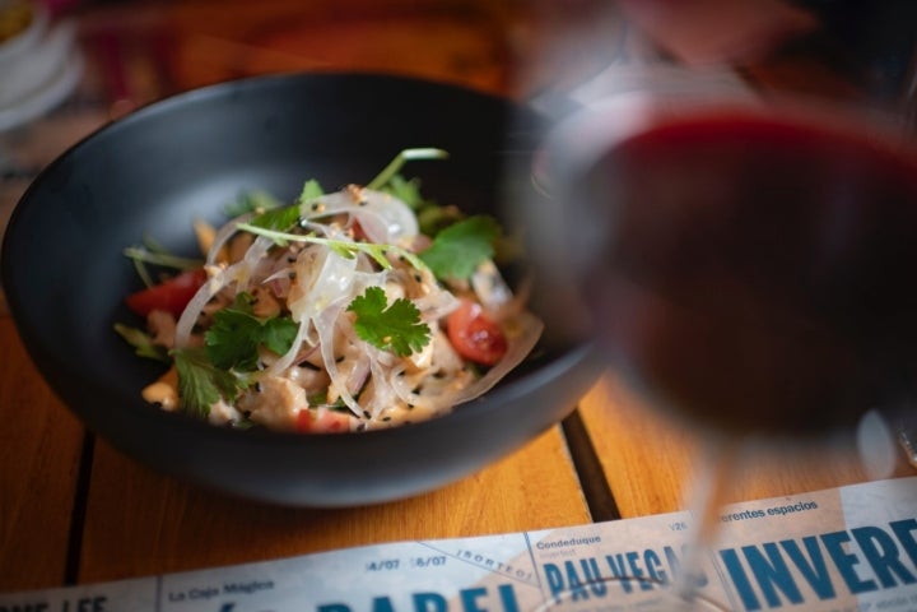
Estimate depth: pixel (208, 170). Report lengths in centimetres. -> 52.7
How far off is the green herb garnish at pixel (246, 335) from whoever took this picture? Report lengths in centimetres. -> 44.4
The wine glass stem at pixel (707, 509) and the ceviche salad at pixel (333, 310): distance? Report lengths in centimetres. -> 14.0
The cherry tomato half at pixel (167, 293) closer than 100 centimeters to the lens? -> yep
